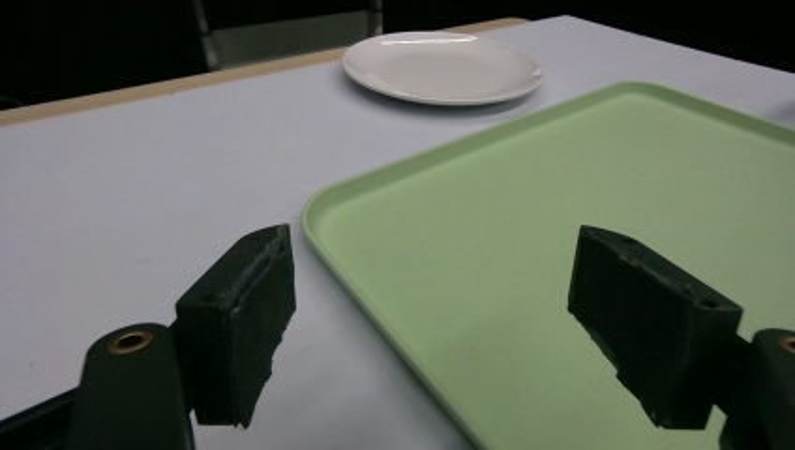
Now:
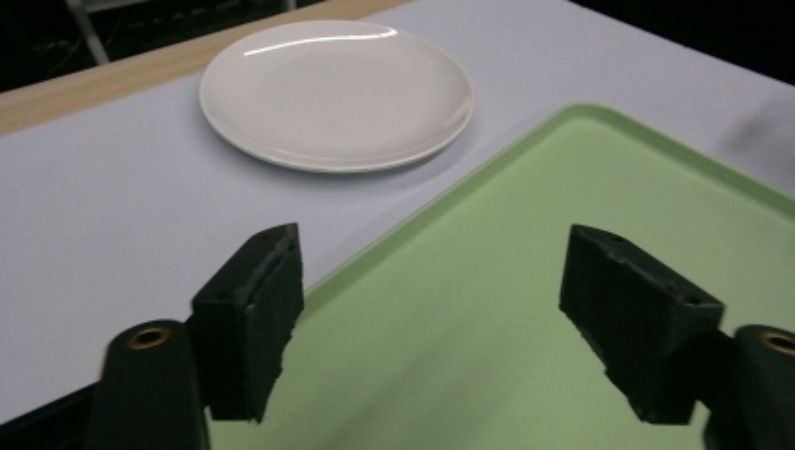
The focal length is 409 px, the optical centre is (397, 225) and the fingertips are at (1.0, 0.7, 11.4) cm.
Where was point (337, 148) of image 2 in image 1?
[437, 96]
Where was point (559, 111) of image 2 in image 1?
[614, 83]
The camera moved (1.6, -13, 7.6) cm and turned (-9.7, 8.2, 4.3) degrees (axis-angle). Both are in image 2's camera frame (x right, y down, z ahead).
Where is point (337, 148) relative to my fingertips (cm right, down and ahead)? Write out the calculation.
Same point in image 1: (437, 96)
Lens distortion: small
With the camera's turn undone = (437, 96) rotated by (9.7, -8.2, -4.3) degrees = (366, 14)
Disparity in y = 14 - 148 = -134 px
Pixels from centre = 14 - 225 = -211 px
Depth = (focal length · move down - pixels from centre · move ahead) / disparity = (409 · (-13) - (-211) · 7.6) / (-134) = (-5317 - (-1603.6)) / (-134) = -3713.4 / (-134) = 27.7 cm
Right of the camera = (x - centre x) · depth / focal length = (337 - 397) · 27.7 / 409 = -4.1 cm
Down from the camera = (y - centre y) · depth / focal length = (148 - 225) · 27.7 / 409 = -5.2 cm
Offset = (right, down, depth) - fingertips = (-4.1, -5.2, 27.7) - (1.0, 0.7, 11.4) = (-5.1, -5.9, 16.3) cm
Is that point where the fingertips would close? no
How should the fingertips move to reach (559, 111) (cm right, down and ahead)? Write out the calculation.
Same point in image 1: (614, 83)
Lens distortion: small
With the camera's turn undone = (614, 83) rotated by (9.7, -8.2, -4.3) degrees = (544, -3)
Disparity in y = -3 - 111 = -114 px
Pixels from centre = -3 - 225 = -228 px
Depth = (focal length · move down - pixels from centre · move ahead) / disparity = (409 · (-13) - (-228) · 7.6) / (-114) = (-5317 - (-1732.8)) / (-114) = -3584.2 / (-114) = 31.4 cm
Right of the camera = (x - centre x) · depth / focal length = (559 - 397) · 31.4 / 409 = 12.4 cm
Down from the camera = (y - centre y) · depth / focal length = (111 - 225) · 31.4 / 409 = -8.8 cm
Offset = (right, down, depth) - fingertips = (12.4, -8.8, 31.4) - (1.0, 0.7, 11.4) = (11.4, -9.5, 20.0) cm
Is that point where the fingertips would close? no
